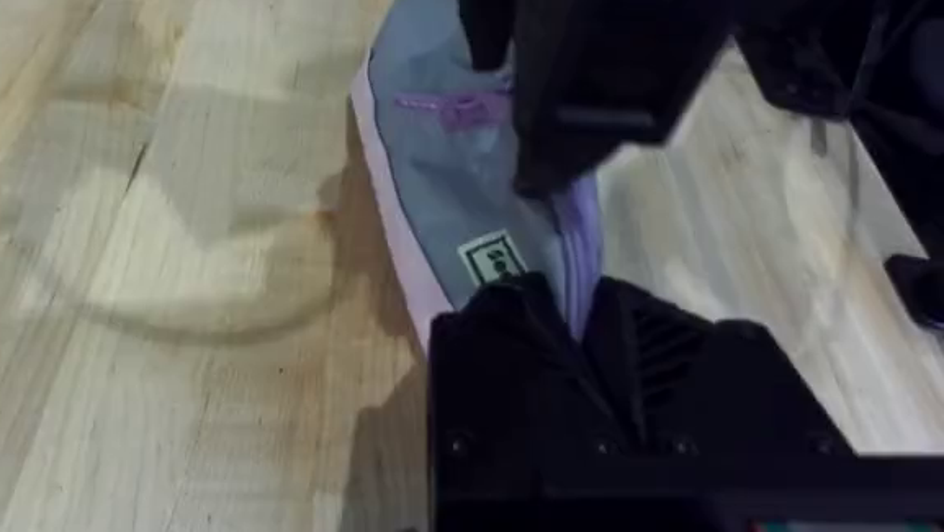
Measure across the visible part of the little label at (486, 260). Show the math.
Actual span ≈ 1.9 cm
Opposite edges: (467, 268), (516, 248)
Span in pixels = √((516 − 467)² + (268 − 248)²) = 53 px
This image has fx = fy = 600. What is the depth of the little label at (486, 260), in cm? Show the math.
Depth = focal length × actual span / span in pixels = 600 × 1.9 / 53 = 21.5 cm
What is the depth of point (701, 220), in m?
0.33
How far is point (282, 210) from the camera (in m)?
0.27
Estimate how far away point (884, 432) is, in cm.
27.9
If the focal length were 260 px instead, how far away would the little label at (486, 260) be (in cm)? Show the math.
Depth = focal length × actual span / span in pixels = 260 × 1.9 / 53 = 9.3 cm
